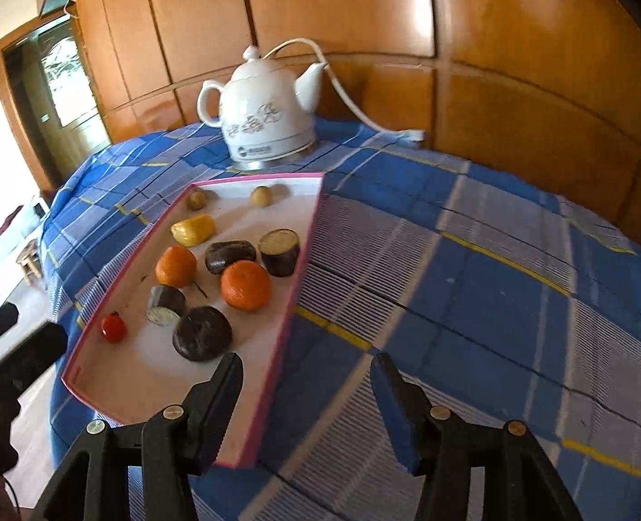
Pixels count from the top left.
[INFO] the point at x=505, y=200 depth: 32 centimeters
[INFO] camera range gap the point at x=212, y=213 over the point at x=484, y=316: 13 centimeters
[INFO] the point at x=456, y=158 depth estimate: 41 centimeters
